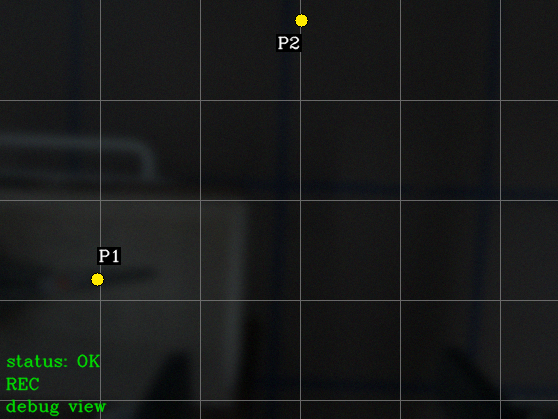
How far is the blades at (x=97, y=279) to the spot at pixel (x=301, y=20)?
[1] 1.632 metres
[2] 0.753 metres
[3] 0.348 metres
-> [3]
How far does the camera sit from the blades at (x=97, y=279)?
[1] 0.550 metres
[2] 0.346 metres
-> [2]
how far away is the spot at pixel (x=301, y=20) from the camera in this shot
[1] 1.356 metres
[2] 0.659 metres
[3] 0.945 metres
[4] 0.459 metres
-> [4]
